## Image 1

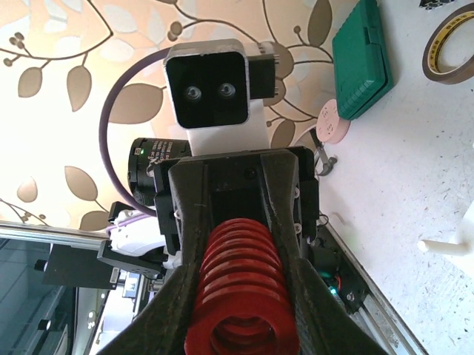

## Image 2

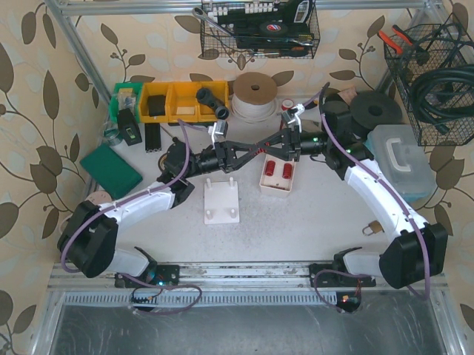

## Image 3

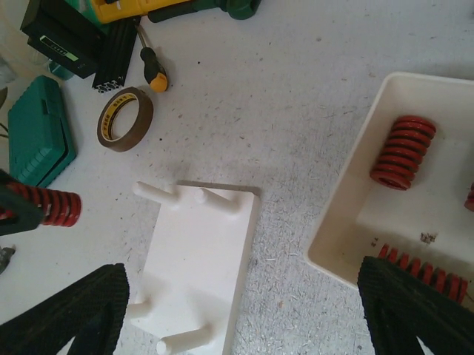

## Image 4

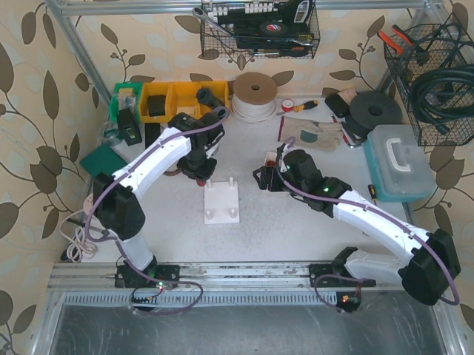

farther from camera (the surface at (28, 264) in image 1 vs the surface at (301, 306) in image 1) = The surface at (28, 264) in image 1.
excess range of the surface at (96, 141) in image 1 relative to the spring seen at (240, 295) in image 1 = 66.1 cm.
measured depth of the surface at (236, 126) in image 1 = 17.5 cm.
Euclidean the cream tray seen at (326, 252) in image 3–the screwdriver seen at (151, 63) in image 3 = 35.9 cm.
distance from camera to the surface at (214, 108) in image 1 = 16.5 cm.
